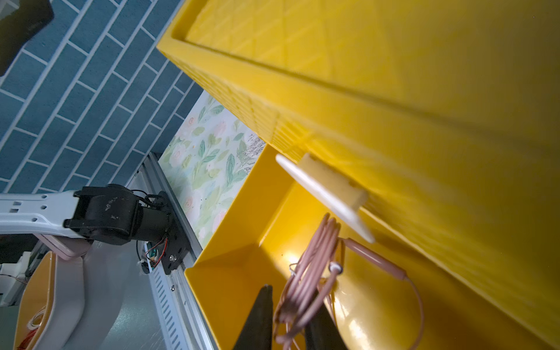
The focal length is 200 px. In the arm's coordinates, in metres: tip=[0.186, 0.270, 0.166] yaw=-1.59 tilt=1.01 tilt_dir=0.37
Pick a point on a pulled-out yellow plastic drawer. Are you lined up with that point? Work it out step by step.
Pulled-out yellow plastic drawer: pixel (261, 237)
Spot straight below the gripper: (357, 287)
Offset right in the picture ≈ -0.080 m
Offset up in the picture ≈ 0.045 m
Picture right, in the arm's axes = (cos(yaw), sin(yaw)) = (cos(-1.59), sin(-1.59)) = (-0.019, -1.000)
Picture up, in the arm's axes = (-sin(yaw), cos(yaw)) = (1.000, -0.019)
Move = offset right × picture right + offset up × picture up = -0.080 × (-0.019, -1.000) + 0.045 × (1.000, -0.019) = (0.047, 0.079) m
Goal = tip + move = (0.186, 0.270) + (0.047, 0.079) = (0.233, 0.349) m
Distance to move = √(0.047² + 0.079²) = 0.092 m
Lined up (within 0.02 m)? 0.092 ≥ 0.02, so no
